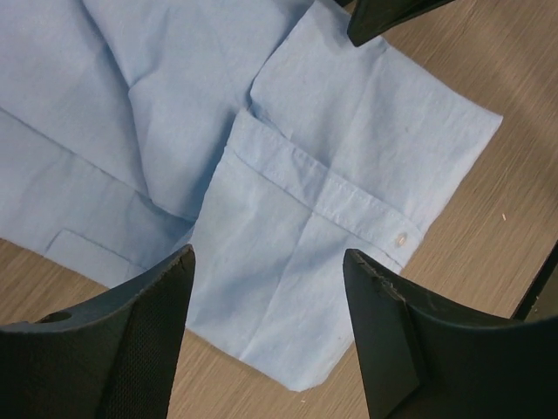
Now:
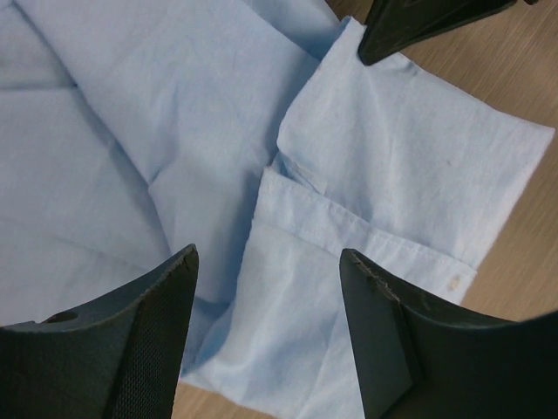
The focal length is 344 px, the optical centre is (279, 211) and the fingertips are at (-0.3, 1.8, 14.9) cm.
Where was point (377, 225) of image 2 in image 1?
[333, 171]
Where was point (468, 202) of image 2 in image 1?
[421, 167]
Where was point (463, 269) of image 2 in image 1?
[411, 228]
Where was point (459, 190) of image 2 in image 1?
[414, 155]
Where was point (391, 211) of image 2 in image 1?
[350, 165]
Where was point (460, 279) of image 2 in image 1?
[408, 238]
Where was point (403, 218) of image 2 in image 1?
[361, 174]
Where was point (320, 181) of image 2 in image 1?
[287, 128]
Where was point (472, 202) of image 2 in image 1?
[424, 168]
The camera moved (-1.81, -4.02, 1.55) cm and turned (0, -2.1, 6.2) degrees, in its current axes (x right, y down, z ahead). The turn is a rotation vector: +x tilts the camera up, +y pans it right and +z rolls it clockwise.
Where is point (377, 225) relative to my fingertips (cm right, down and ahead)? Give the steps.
Match in image 1: (333, 171)
Lens distortion: small
Corrected for the turn = (333, 171) rotated by (0, 2.1, -6.2) degrees = (341, 164)
Disparity in y = 164 - 225 = -61 px
Pixels from centre = 164 - 211 = -47 px
Depth = (focal length * move down - pixels from centre * move ahead) / disparity = (344 * (-4.02) - (-47) * 1.55) / (-61) = (-1382.88 - (-72.85)) / (-61) = -1310.03 / (-61) = 21.5 cm
Right of the camera = (x - centre x) * depth / focal length = (377 - 279) * 21.5 / 344 = 6.1 cm
Down from the camera = (y - centre y) * depth / focal length = (225 - 211) * 21.5 / 344 = 0.9 cm
From the fingertips = (right, down, depth) - fingertips = (6.1, 0.9, 21.5) - (-0.3, 1.8, 14.9) = (6.4, -0.9, 6.6) cm
Is that point where the fingertips would close? no
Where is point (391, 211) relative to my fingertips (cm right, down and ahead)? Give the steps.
Match in image 1: (350, 165)
Lens distortion: small
Corrected for the turn = (350, 165) rotated by (0, 2.1, -6.2) degrees = (358, 156)
Disparity in y = 156 - 211 = -55 px
Pixels from centre = 156 - 211 = -55 px
Depth = (focal length * move down - pixels from centre * move ahead) / disparity = (344 * (-4.02) - (-55) * 1.55) / (-55) = (-1382.88 - (-85.25)) / (-55) = -1297.63 / (-55) = 23.6 cm
Right of the camera = (x - centre x) * depth / focal length = (391 - 279) * 23.6 / 344 = 7.7 cm
Down from the camera = (y - centre y) * depth / focal length = (211 - 211) * 23.6 / 344 = 0.0 cm
From the fingertips = (right, down, depth) - fingertips = (7.7, 0.0, 23.6) - (-0.3, 1.8, 14.9) = (8.0, -1.8, 8.7) cm
Is that point where the fingertips would close? no
